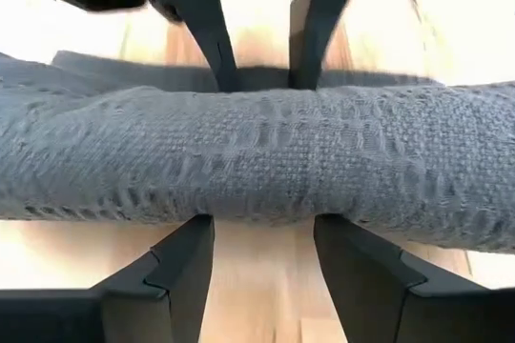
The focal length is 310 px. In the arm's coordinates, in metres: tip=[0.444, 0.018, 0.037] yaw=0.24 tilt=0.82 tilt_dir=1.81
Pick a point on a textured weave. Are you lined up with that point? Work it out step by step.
Textured weave: pixel (412, 157)
Spot straight below the gripper: (268, 225)
Offset right in the image: about 0.041 m
Offset up in the image: about 0.013 m
Image right, in the arm's axes = (cos(yaw), sin(yaw)) = (cos(0.24), sin(0.24)) = (0.971, 0.238)
Image up, in the arm's axes = (-sin(yaw), cos(yaw)) = (-0.238, 0.971)
Move = offset right * image right + offset up * image up = 0.041 * (0.971, 0.238) + 0.013 * (-0.238, 0.971) = (0.037, 0.022) m
Target = tip + move = (0.444, 0.018) + (0.037, 0.022) = (0.481, 0.040) m
Length of the move = sqrt(0.037^2 + 0.022^2) = 0.043 m
Lined up (within 0.02 m)? 0.043 >= 0.02, so no
